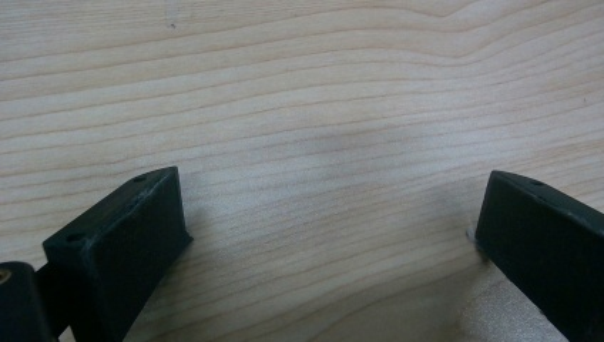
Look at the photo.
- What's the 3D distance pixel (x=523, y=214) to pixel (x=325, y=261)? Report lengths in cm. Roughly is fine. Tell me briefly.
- roughly 6cm
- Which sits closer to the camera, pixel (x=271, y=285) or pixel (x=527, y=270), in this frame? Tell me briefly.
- That's pixel (x=527, y=270).
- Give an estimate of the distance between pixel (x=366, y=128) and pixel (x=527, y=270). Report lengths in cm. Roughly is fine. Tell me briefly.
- 7cm
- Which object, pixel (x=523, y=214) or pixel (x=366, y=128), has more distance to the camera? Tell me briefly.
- Pixel (x=366, y=128) is farther.
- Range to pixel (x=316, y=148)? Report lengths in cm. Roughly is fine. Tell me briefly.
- I'd say 12cm.
